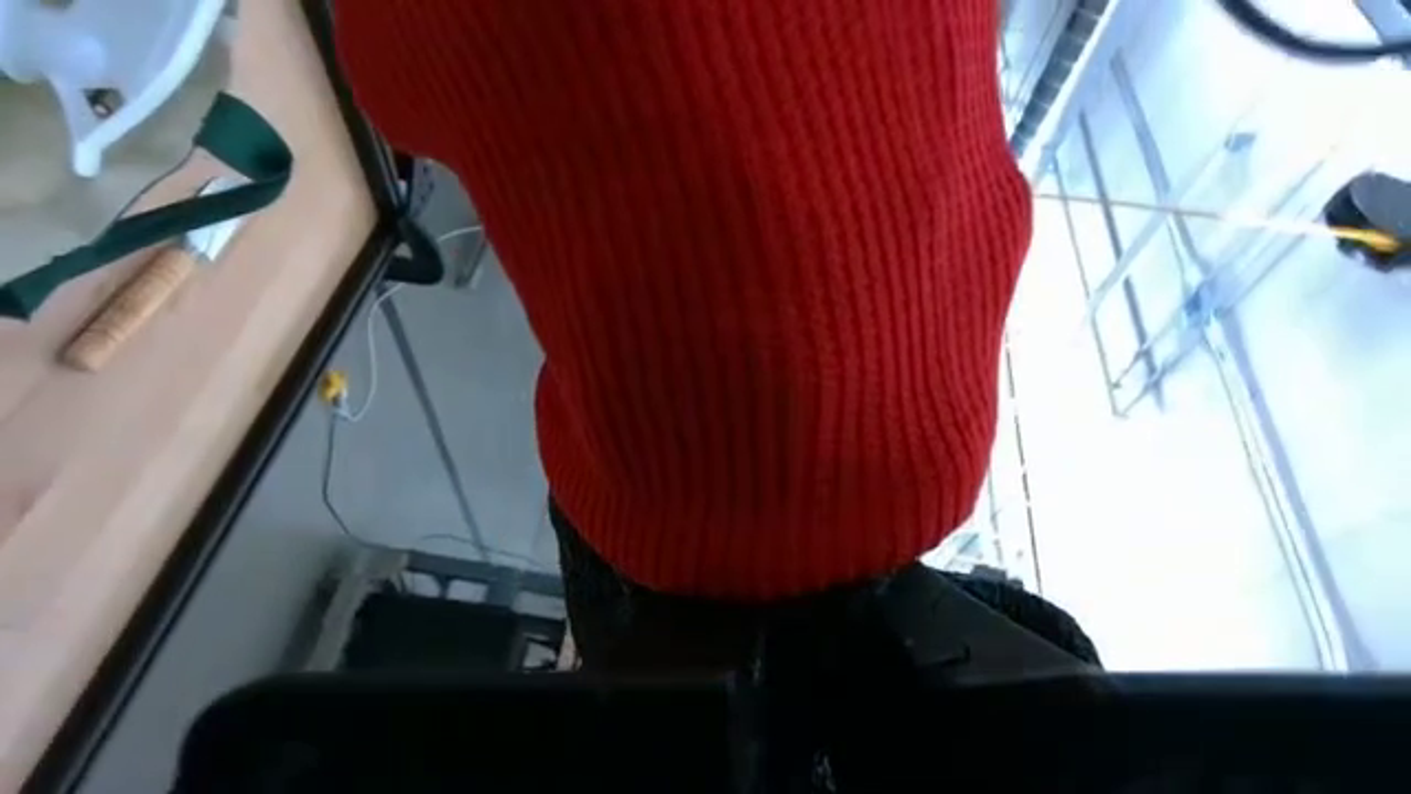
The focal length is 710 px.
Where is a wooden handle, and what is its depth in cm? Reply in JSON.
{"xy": [144, 294], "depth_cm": 41.0}
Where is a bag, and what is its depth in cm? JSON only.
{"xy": [60, 208], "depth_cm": 21.7}
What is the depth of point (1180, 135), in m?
3.474
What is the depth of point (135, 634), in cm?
44.9
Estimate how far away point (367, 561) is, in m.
2.451
